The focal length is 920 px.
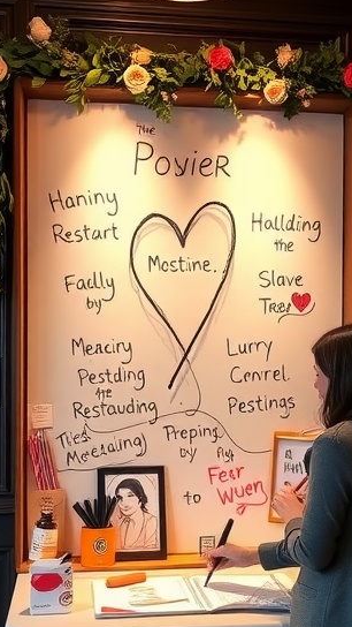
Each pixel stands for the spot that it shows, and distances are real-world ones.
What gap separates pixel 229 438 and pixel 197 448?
0.35 ft

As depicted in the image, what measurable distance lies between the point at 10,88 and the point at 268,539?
1.55 metres

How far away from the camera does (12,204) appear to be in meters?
2.70

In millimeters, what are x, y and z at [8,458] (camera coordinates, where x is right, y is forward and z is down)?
(-495, 2713, 427)

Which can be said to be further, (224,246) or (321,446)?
(224,246)

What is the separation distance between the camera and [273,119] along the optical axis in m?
2.92

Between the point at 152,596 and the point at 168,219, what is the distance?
113 cm

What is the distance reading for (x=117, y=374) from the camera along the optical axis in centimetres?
281

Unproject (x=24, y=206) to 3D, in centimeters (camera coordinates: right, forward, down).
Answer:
(-44, 279, -31)

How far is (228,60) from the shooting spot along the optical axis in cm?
273

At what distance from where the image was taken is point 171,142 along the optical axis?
2.87 m

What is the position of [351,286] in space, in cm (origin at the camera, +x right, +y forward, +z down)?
(55, 289, -8)

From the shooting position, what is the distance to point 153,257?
2841mm

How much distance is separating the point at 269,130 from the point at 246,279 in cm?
46

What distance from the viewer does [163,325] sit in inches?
112

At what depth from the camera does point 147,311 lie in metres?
2.83

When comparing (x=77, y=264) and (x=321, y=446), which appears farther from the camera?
(x=77, y=264)

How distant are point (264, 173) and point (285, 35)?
42 centimetres

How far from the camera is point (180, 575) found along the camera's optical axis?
262 centimetres

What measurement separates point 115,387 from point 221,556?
25.2 inches

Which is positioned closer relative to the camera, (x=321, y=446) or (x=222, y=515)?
(x=321, y=446)
